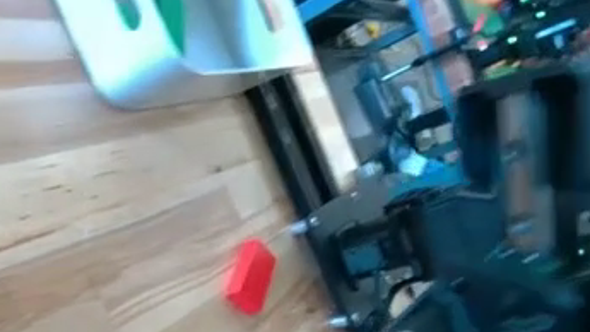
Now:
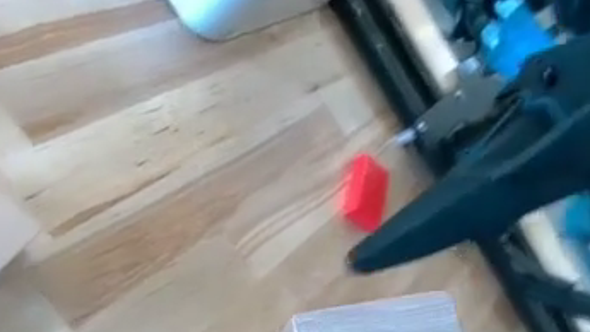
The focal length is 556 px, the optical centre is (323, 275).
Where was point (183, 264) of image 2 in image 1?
[49, 327]
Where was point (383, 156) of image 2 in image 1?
[274, 243]
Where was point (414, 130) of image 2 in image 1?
[307, 223]
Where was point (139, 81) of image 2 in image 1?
[37, 136]
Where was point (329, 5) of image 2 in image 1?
[244, 95]
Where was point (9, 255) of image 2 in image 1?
out of view
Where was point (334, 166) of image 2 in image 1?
[224, 247]
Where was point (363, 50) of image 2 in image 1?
[270, 141]
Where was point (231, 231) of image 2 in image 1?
[107, 299]
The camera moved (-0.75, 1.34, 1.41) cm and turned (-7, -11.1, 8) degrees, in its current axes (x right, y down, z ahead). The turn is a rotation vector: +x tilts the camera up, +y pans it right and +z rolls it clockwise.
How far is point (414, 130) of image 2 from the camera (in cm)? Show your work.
In image 1: (307, 223)
Lens distortion: small
With the camera's turn undone = (307, 223) rotated by (7, 11.1, -8) degrees = (404, 147)
Parallax in y = 147 - 130 = 17 px
Pixels from centre = 147 - 275 = -128 px
Depth = (focal length × move down - pixels from centre × move ahead) / parallax = (556 × 1.34 - (-128) × 1.41) / 17 = (745.04 - (-180.48)) / 17 = 925.52 / 17 = 54.4 cm
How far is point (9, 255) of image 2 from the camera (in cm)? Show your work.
In image 1: out of view, so can't triangulate
Depth by eye ≈ 24.1 cm
